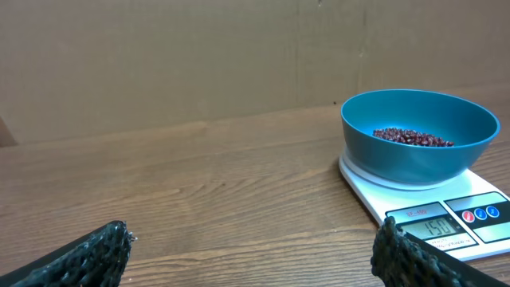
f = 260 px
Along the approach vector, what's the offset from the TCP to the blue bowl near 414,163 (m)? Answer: 0.163 m
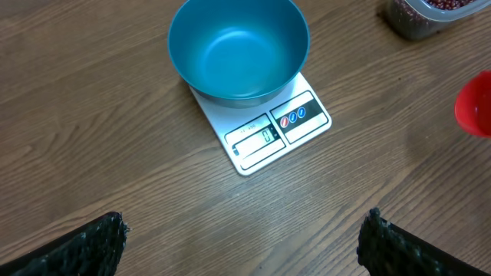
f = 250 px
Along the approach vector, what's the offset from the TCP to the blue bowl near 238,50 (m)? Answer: 0.308 m
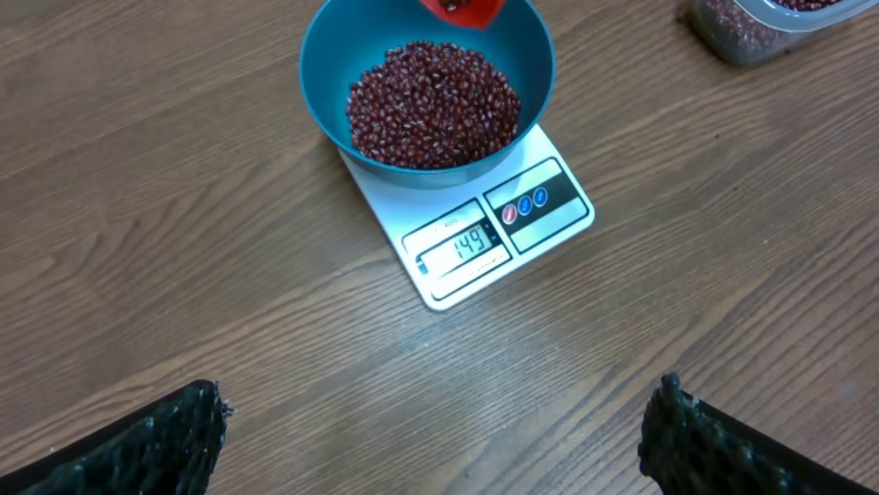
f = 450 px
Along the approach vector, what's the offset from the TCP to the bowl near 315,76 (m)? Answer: 0.252 m
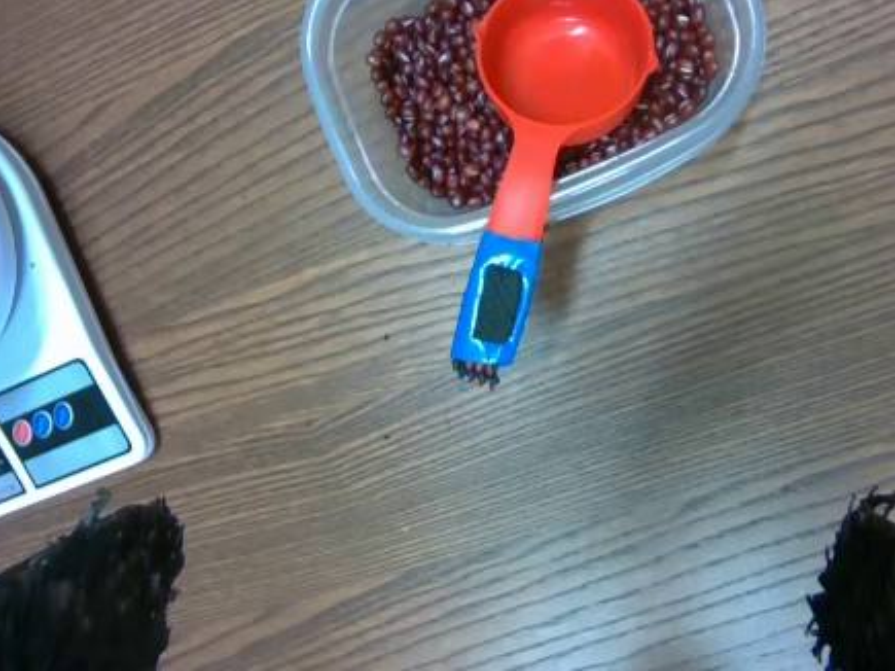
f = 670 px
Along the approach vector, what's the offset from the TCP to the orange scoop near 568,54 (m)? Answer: 0.211 m
